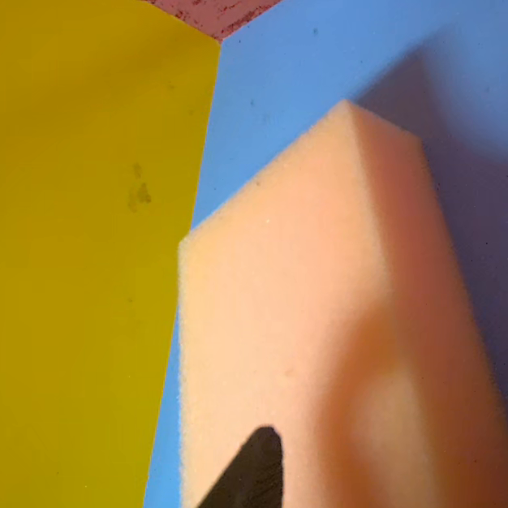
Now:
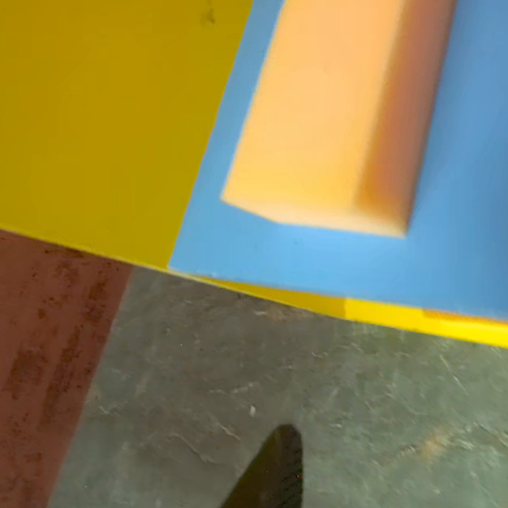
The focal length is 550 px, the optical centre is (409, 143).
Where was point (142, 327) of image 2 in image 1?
out of view
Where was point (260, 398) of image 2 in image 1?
out of view
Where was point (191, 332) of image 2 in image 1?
out of view
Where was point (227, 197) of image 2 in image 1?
out of view
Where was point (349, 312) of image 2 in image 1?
out of view
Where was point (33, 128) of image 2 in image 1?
out of view
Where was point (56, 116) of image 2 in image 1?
out of view
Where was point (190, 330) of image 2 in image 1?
out of view
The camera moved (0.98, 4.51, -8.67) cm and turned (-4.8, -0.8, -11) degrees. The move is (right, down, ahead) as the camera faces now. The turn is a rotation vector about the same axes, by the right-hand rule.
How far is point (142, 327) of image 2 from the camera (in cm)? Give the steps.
Same point in image 1: out of view, so can't triangulate
Depth by eye ≈ 51.3 cm
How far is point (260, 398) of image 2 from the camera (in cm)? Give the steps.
Same point in image 1: out of view, so can't triangulate
Depth by eye ≈ 39.6 cm
